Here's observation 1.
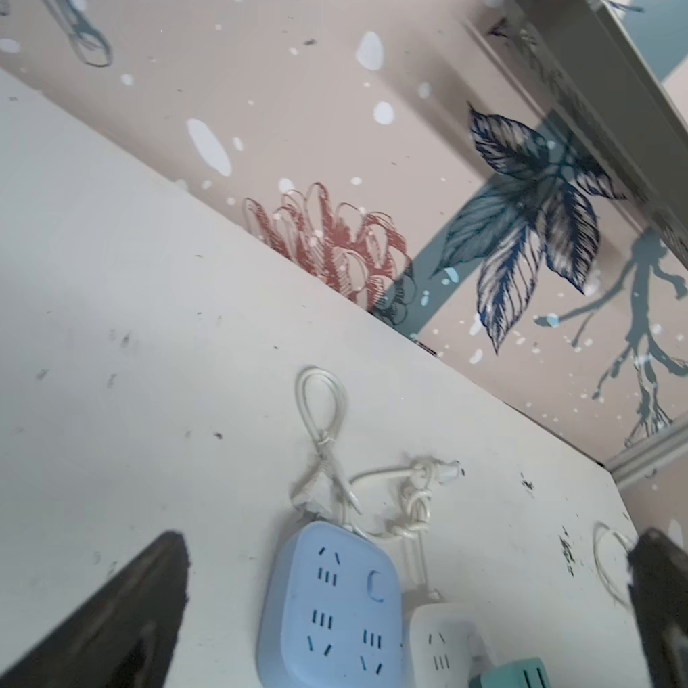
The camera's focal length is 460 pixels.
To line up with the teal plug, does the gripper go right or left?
right
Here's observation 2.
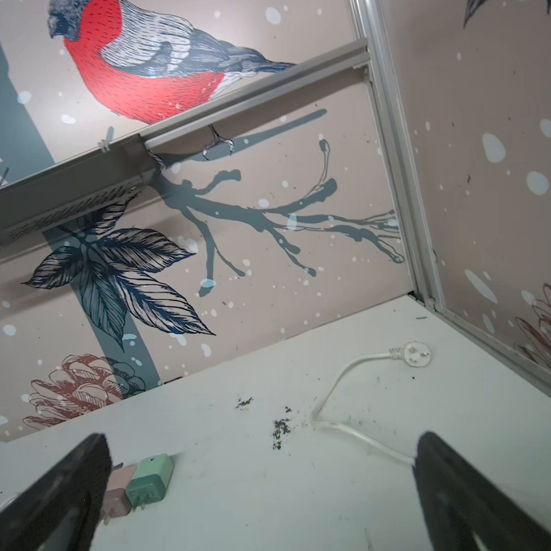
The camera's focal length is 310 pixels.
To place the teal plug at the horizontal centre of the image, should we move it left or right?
right
